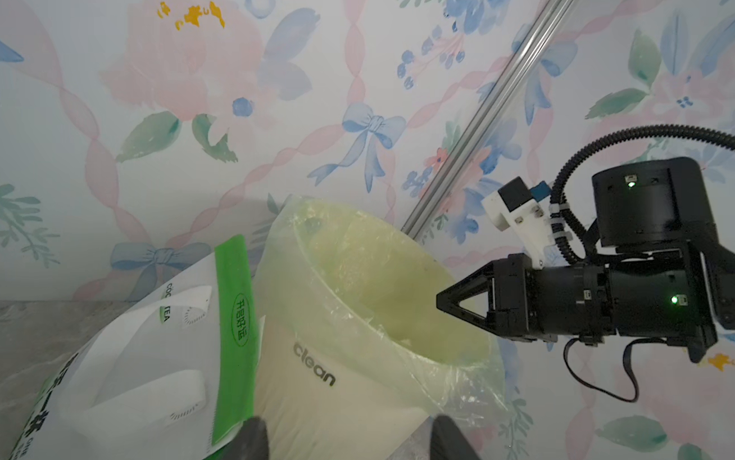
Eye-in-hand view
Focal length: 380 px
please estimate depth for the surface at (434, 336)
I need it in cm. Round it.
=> 52cm
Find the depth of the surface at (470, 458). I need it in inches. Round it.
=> 3in
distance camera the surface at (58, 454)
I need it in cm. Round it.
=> 27cm
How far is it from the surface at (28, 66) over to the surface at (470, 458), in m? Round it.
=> 0.51m
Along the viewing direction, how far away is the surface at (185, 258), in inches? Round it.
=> 24in
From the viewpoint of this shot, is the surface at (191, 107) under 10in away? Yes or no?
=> no
